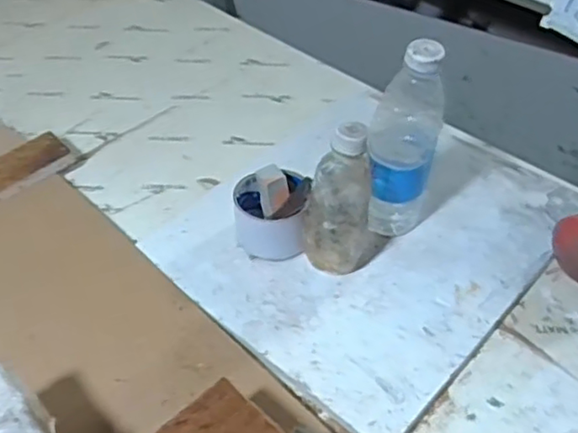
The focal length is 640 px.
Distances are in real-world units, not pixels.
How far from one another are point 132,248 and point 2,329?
0.148 m

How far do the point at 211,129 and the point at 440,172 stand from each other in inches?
11.44

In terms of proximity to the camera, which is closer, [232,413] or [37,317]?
[232,413]

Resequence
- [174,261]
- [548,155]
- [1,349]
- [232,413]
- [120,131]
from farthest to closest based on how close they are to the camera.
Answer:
[548,155], [120,131], [174,261], [1,349], [232,413]

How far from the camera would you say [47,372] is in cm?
57.1

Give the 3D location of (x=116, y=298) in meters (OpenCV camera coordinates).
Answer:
(-0.173, 0.082, 0.637)

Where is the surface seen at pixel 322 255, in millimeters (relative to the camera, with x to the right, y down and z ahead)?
(32, 37, 613)

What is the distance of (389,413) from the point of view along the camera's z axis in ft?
1.758

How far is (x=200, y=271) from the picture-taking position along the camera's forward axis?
646 mm

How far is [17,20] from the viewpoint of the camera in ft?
3.334

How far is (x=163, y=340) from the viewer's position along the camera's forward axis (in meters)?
0.595

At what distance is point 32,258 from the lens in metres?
0.673

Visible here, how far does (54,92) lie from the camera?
88.1 centimetres

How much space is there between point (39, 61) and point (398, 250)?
2.012 ft

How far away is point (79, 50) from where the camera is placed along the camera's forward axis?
0.947m

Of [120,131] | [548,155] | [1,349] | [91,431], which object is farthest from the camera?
[548,155]

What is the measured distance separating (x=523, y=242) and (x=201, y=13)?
0.625 metres

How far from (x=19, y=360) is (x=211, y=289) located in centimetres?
18.7

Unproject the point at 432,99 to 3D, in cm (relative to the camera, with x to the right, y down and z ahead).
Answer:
(12.8, -10.4, 57.3)

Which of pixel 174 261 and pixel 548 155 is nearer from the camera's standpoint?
pixel 174 261

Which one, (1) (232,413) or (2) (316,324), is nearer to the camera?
(1) (232,413)

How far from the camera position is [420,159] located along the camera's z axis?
597 millimetres

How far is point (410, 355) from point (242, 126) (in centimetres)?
38.3
